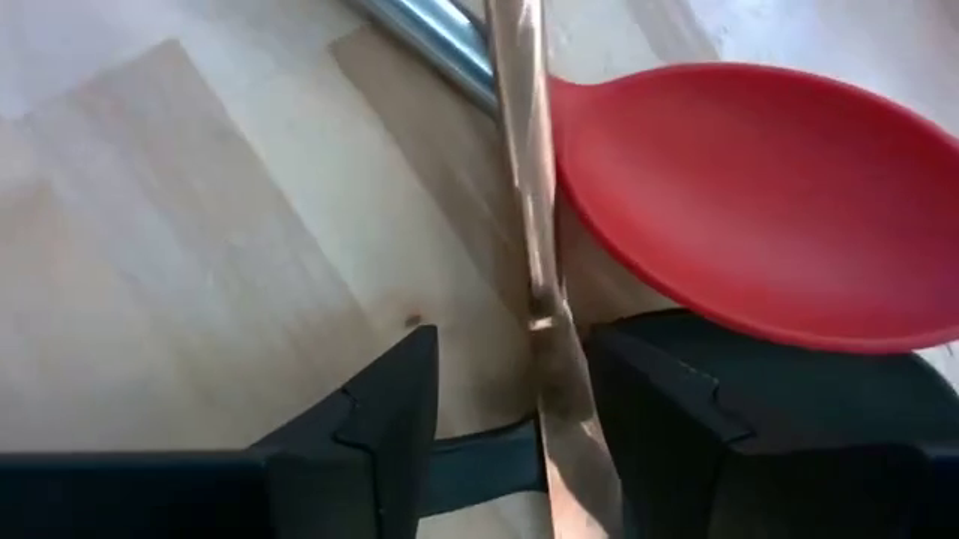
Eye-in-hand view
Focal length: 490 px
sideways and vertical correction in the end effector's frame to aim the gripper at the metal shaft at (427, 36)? 2.4 cm to the left and 6.7 cm up.
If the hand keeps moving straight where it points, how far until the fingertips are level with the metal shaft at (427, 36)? 4.7 cm.
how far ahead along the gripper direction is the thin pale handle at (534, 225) 1.6 cm.
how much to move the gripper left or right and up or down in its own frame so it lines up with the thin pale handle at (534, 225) 0.3 cm to the right and 2.4 cm up.
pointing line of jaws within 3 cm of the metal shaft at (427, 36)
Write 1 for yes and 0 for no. 0
